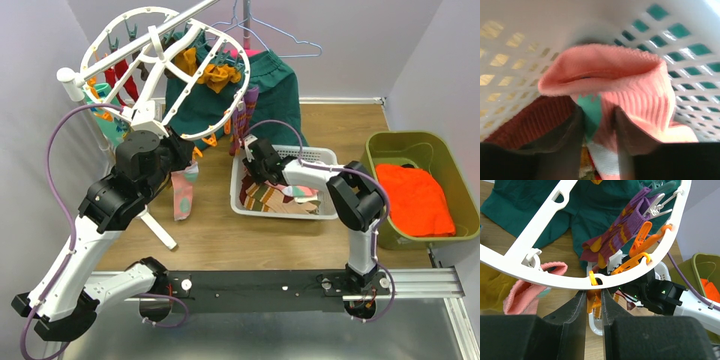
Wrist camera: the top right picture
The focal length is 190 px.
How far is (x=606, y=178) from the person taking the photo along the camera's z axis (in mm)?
152

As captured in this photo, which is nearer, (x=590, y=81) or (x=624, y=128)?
(x=624, y=128)

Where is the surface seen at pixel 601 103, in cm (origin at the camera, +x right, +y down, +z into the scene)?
(0.1, 1.0, 13.4)

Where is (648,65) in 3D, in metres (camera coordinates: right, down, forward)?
(0.037, -0.019, 0.138)

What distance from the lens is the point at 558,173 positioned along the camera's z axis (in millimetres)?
70

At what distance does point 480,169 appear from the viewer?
3.4cm

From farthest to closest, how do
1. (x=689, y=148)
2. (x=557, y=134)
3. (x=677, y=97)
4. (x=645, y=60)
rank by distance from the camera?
(x=677, y=97)
(x=645, y=60)
(x=557, y=134)
(x=689, y=148)

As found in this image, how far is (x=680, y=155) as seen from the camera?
0.032 metres

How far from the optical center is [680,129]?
0.182m

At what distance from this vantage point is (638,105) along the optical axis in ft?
0.468

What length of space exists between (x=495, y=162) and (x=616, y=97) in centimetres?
10.5

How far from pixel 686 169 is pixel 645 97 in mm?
114

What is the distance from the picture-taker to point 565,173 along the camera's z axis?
8.0 centimetres

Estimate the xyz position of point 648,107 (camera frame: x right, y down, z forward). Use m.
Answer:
(0.038, 0.014, 0.145)

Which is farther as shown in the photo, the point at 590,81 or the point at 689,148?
the point at 590,81

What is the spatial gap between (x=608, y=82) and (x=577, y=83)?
2.4cm

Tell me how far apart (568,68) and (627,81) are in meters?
0.048

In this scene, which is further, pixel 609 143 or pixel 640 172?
pixel 609 143

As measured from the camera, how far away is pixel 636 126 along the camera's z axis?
0.101 metres

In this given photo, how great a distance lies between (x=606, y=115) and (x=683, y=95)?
0.073 metres

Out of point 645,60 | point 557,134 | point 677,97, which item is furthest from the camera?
point 677,97

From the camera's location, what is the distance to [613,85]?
136 millimetres

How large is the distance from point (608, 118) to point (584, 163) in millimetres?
48
